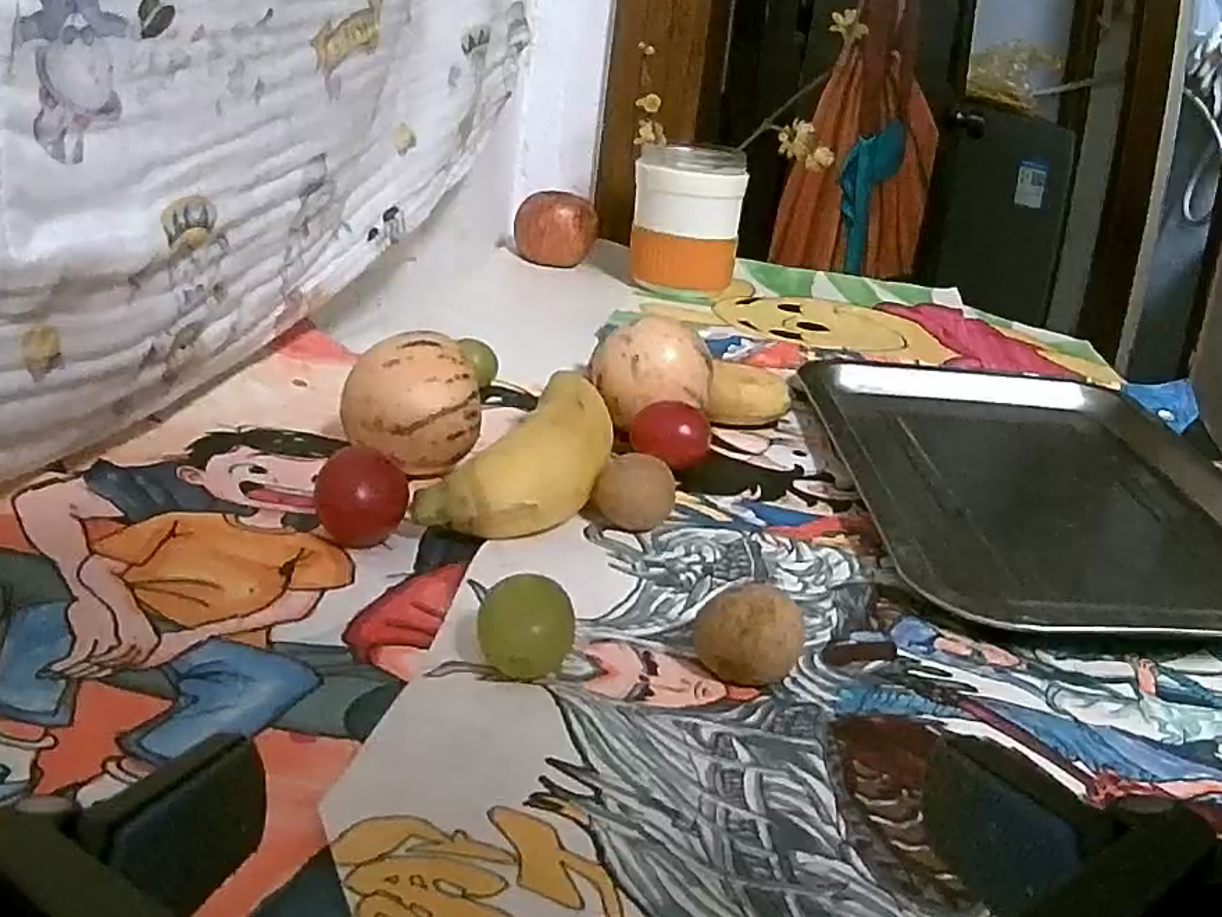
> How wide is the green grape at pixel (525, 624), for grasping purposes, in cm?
Just about 2.5 centimetres.
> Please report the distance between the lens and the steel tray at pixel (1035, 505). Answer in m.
Estimated at 0.430 metres.
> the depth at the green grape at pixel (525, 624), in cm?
I'd say 25.9 centimetres.
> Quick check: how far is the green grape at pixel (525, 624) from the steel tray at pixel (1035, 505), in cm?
Roughly 27.6 centimetres in a straight line.
